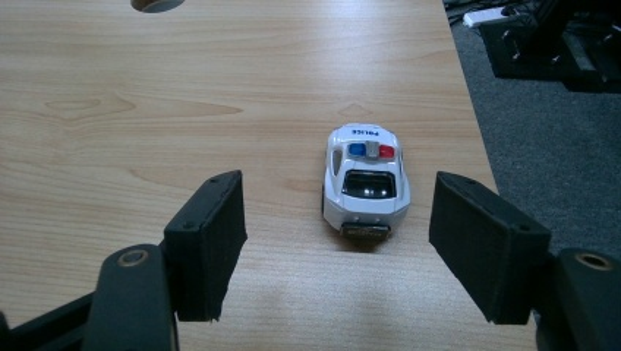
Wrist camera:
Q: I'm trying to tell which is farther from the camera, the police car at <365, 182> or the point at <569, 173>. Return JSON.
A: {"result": "point at <569, 173>"}
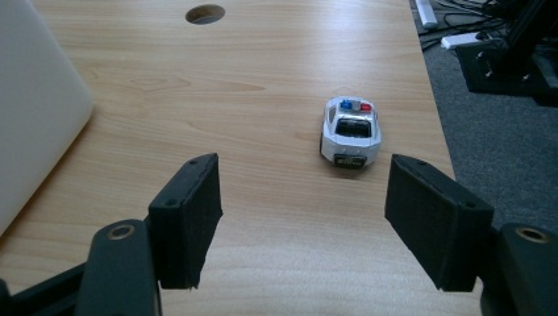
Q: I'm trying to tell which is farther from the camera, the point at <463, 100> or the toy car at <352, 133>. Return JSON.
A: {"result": "point at <463, 100>"}
